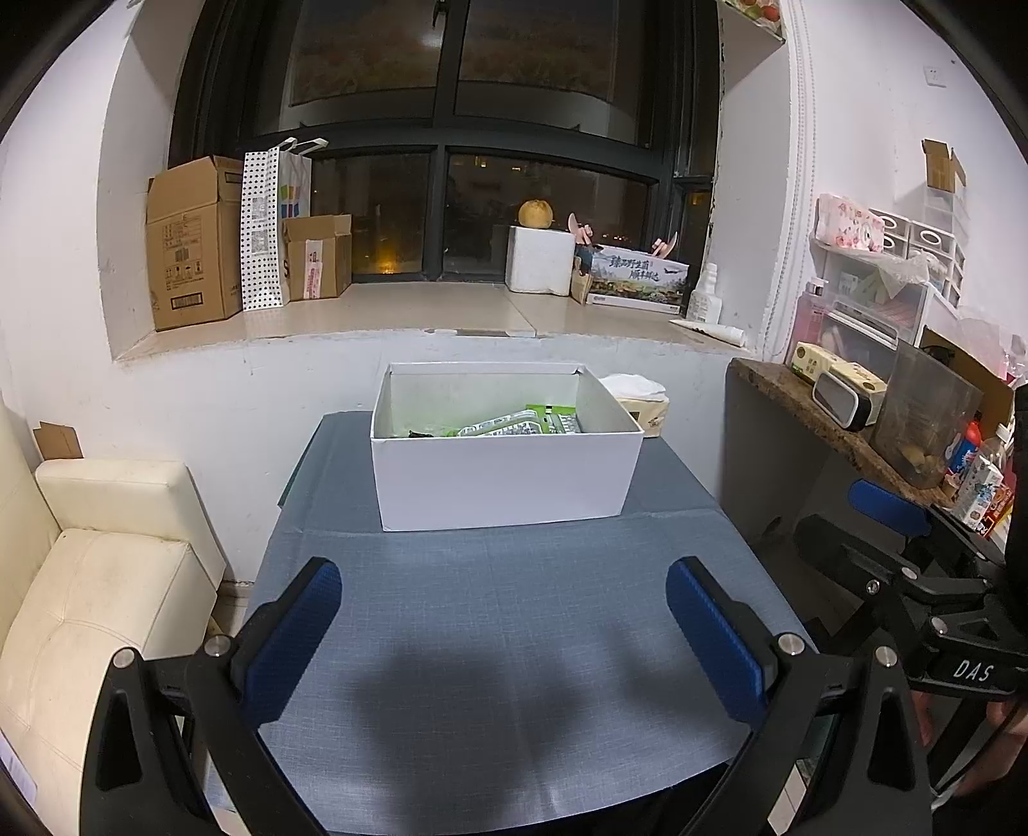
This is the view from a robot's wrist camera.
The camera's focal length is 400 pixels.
the white open box at column 501, row 479 physical width: 281 mm
the white open box at column 501, row 479 camera depth: 405 mm
farther from lens, the blue-grey table at column 514, row 630 or the stone counter at column 835, row 431: The stone counter
